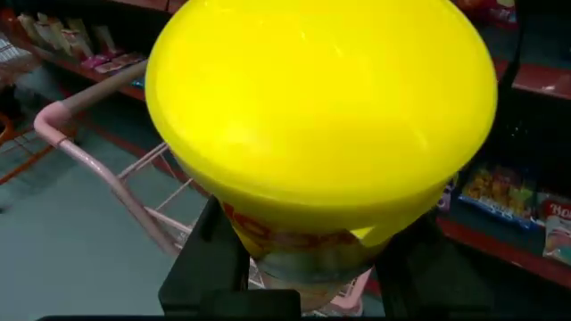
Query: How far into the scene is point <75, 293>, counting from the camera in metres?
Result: About 1.175m
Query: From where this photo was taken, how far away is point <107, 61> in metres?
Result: About 1.419m
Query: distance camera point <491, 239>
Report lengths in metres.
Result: About 0.694m
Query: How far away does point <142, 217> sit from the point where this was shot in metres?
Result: About 0.480m
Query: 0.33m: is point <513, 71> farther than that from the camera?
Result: Yes
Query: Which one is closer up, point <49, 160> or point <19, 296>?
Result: Point <19, 296>
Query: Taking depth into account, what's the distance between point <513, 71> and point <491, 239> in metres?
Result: About 0.411m
